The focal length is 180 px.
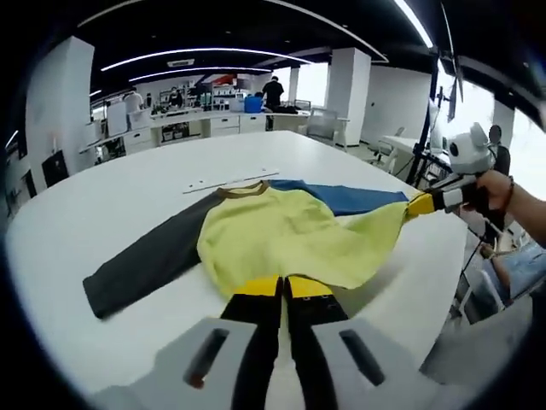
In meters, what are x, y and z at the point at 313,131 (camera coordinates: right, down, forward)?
(0.526, -1.112, 2.729)

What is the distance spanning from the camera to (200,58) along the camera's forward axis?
416.7cm

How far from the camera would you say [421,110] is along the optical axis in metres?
3.006

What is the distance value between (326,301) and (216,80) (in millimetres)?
6872

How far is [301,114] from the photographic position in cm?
271.2

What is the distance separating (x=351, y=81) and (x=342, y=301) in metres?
4.553

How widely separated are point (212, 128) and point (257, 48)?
4.145 m

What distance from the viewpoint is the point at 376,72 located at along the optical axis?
3603mm

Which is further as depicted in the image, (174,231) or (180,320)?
(174,231)

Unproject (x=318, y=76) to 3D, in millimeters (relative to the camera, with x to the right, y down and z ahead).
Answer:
(1245, -4108, 4830)

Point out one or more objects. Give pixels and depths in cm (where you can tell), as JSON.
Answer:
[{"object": "white table", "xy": [111, 205]}, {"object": "garment", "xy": [281, 231], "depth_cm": 32.8}]

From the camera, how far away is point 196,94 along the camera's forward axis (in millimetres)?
4577

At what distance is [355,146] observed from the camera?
4387 mm

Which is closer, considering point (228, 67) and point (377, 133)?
point (377, 133)

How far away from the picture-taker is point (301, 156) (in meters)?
0.727

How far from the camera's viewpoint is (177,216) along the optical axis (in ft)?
1.118

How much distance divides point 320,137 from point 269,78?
5085mm

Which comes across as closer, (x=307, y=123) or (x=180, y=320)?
(x=180, y=320)
